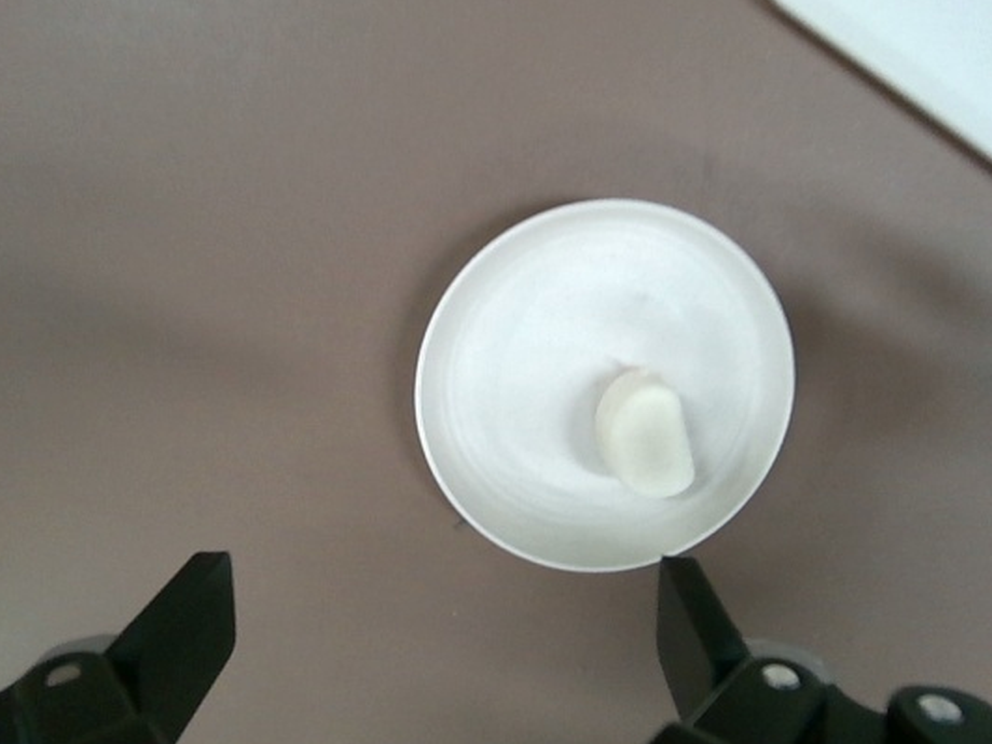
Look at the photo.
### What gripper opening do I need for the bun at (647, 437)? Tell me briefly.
In reality, the bun at (647, 437) is 4.6 centimeters wide.

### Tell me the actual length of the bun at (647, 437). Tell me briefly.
From one end to the other, the bun at (647, 437) is roughly 6.7 centimeters.

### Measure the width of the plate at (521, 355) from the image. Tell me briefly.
The true width of the plate at (521, 355) is 20.4 centimeters.

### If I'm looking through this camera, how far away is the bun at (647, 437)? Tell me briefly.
The depth of the bun at (647, 437) is 36.5 centimeters.

